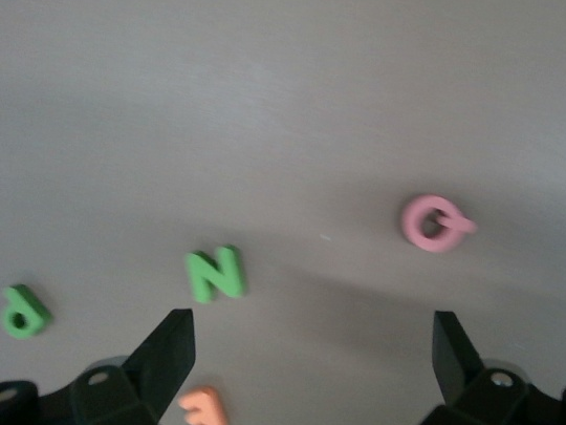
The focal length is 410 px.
depth of the green letter @ (208,275):
250 millimeters
lateral correction for the green letter @ (208,275):
Left
